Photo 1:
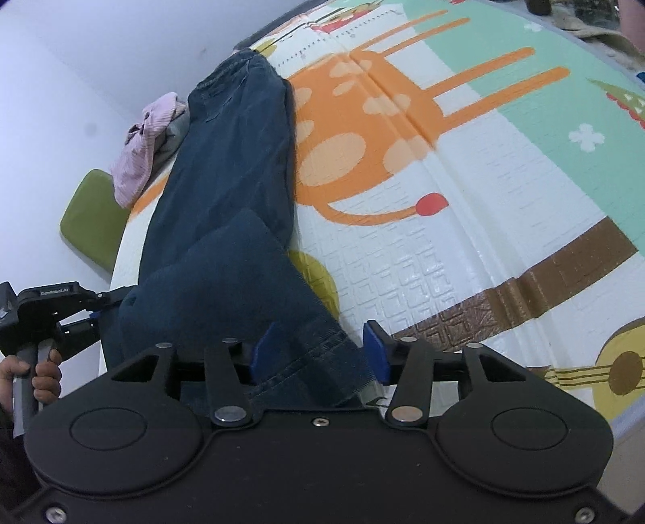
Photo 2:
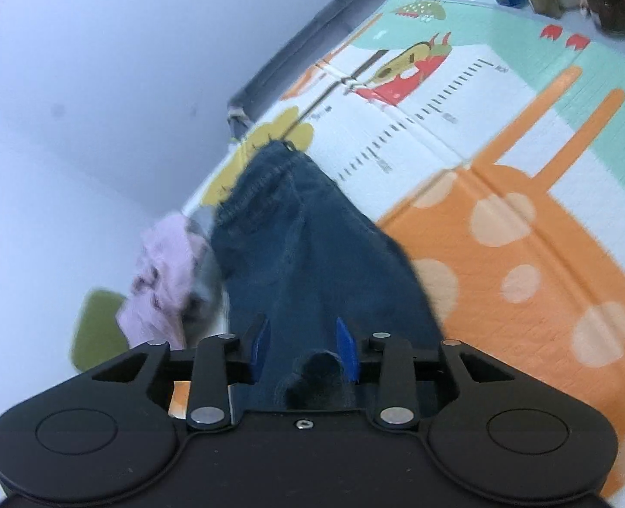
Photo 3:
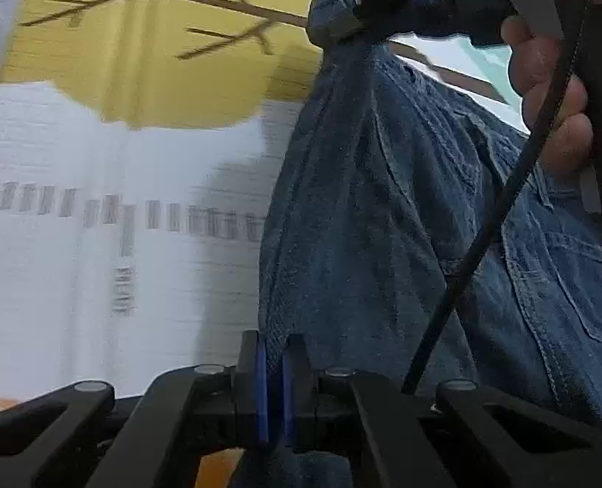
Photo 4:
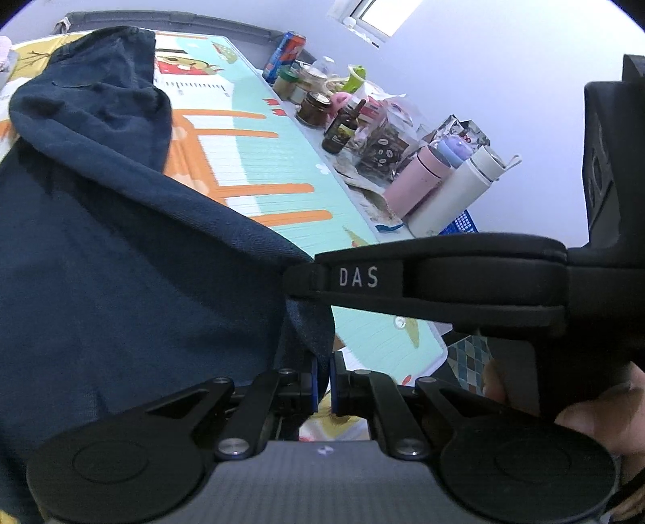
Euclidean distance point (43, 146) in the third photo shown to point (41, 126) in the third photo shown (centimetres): 1.6
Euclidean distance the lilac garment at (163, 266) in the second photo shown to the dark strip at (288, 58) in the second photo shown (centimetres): 131.0
